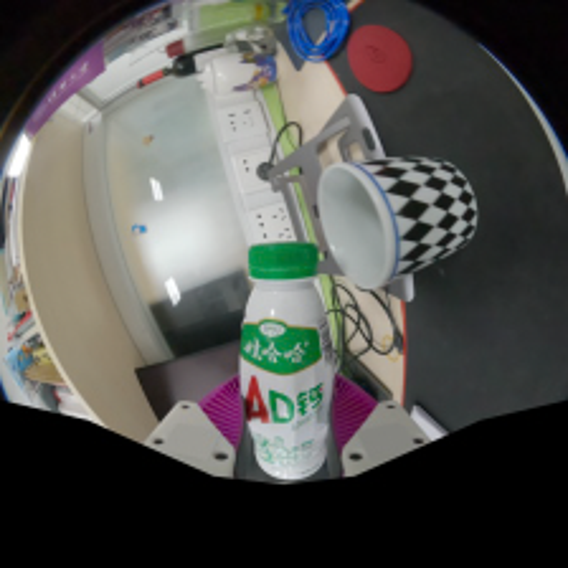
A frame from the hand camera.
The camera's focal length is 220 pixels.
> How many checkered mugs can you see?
Just one.
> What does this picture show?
A white bottle with a green cap is between your gripper's fingers, with a black-and-white checkered mug close by on a desk.
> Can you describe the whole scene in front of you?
You're looking through a wide, fisheye view at a cluttered desk with a dark surface, where a white bottle with a green cap and Chinese lettering sits between your gripper's fingers. Beside it is a checkered mug near a grey stand, with a round red object and a coil of blue cable farther off. A white power strip runs along the desk next to a pale, glossy panel, and some dark cables lie tangled nearby.
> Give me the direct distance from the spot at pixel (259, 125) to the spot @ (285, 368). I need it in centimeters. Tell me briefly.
It's about 42.9 centimetres.
